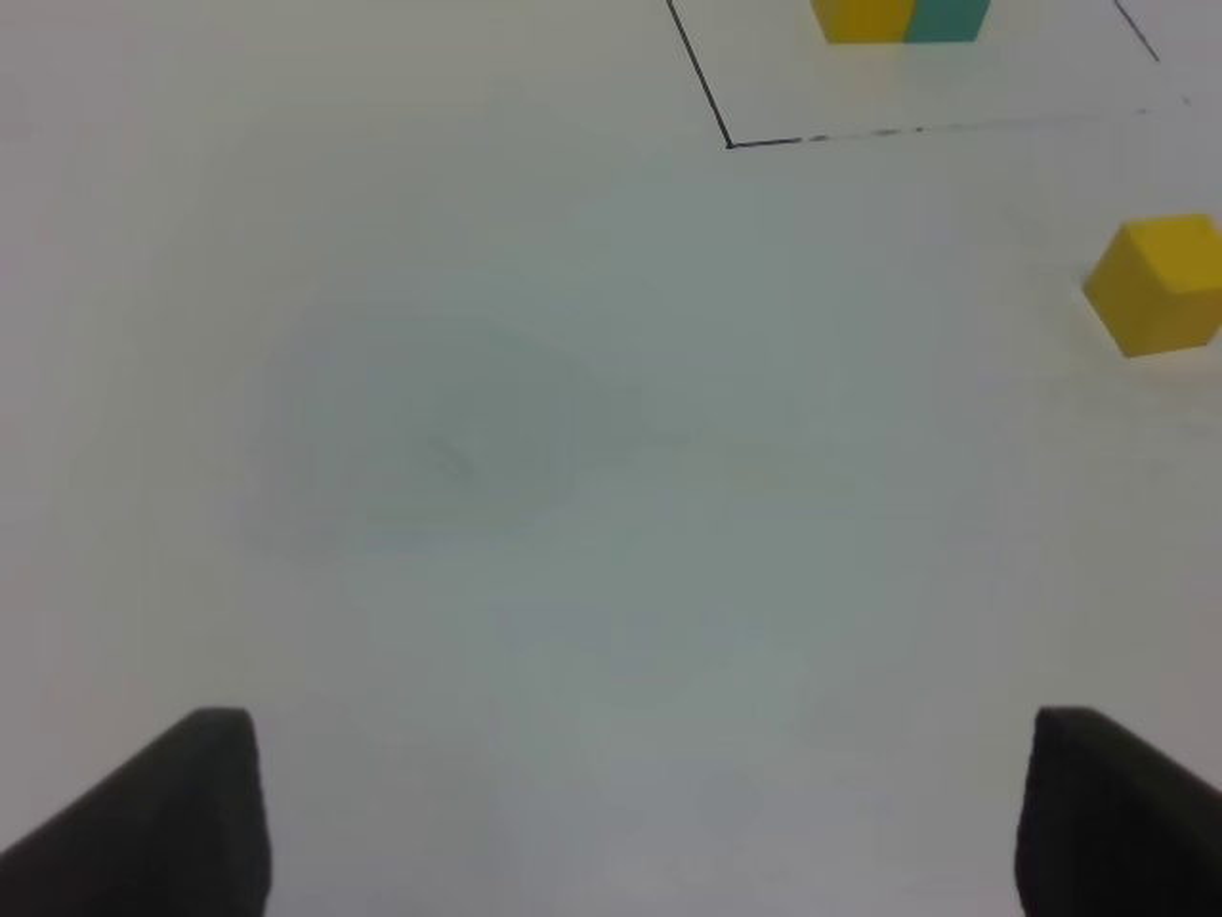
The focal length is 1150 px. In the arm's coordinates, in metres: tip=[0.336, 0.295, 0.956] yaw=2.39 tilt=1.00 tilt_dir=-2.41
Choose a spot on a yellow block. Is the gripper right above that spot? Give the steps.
Yellow block: at (1156, 285)
Spot straight below the gripper: below the picture
Gap right in the picture ≈ 0.224 m
Gap up in the picture ≈ 0.255 m
Picture right, in the arm's axes = (cos(yaw), sin(yaw)) = (cos(2.39), sin(2.39)) = (-0.731, 0.683)
Picture up, in the arm's axes = (-sin(yaw), cos(yaw)) = (-0.683, -0.731)
Move = gap right · picture right + gap up · picture up = 0.224 · (-0.731, 0.683) + 0.255 · (-0.683, -0.731) = (-0.338, -0.033) m
New position = tip + move = (0.336, 0.295) + (-0.338, -0.033) = (-0.002, 0.262) m
Length of the move = √((-0.338)² + (-0.033)²) = 0.340 m
Lined up (within 0.02 m)? 0.340 ≥ 0.02, so no
